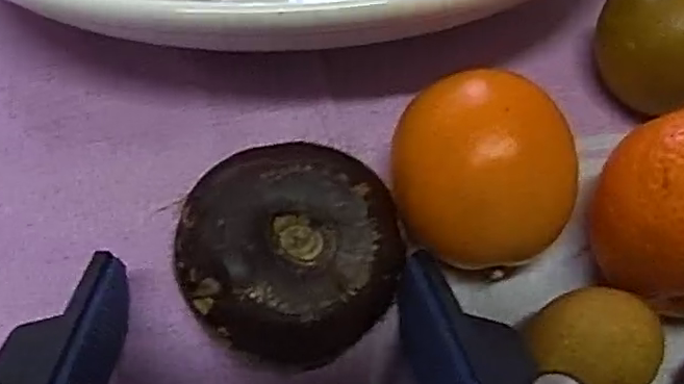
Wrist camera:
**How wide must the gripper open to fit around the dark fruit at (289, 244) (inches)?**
roughly 1.6 in

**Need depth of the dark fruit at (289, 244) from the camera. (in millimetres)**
About 111 mm from the camera.

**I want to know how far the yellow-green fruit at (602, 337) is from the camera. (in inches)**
Estimated at 3.6 in.

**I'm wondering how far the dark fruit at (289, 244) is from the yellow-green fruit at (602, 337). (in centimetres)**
Estimated: 5.8 cm.

